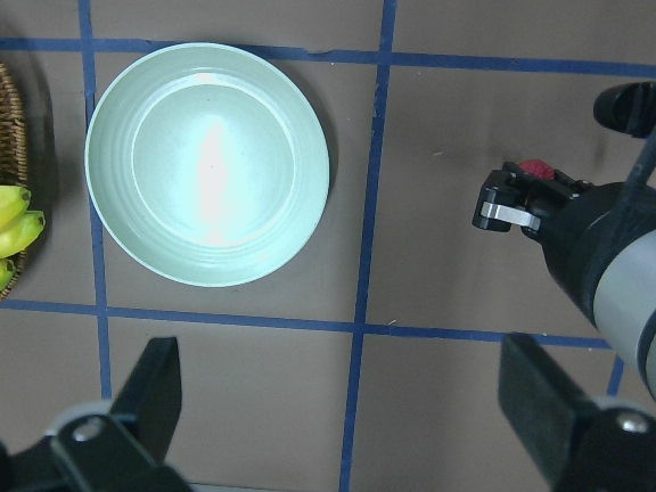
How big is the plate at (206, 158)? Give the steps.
Actual span ≈ 20.0 cm
Edge pixels: (207, 43), (207, 286)
Apparent span = 286 - 43 = 243 px
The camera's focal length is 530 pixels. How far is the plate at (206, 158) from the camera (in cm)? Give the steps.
Distance from the camera = focal length × actual span / apparent span = 530 × 20.0 / 243 = 43.6 cm
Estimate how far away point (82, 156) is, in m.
0.457
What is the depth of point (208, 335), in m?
0.500
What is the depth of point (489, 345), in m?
0.489
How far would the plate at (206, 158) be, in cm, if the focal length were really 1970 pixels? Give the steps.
Distance from the camera = focal length × actual span / apparent span = 1970 × 20.0 / 243 = 162.1 cm
